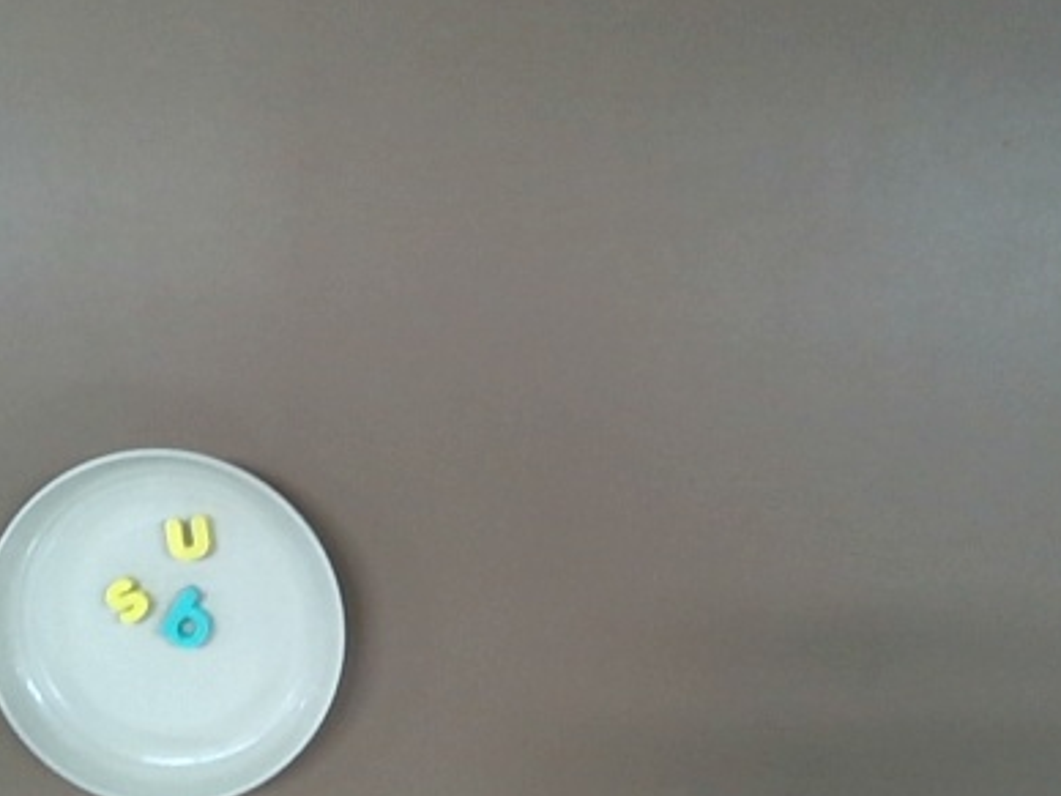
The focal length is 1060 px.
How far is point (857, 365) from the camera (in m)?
0.566
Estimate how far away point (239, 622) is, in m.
0.588
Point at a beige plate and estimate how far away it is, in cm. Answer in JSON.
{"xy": [105, 701], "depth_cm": 59.7}
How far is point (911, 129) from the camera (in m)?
0.551
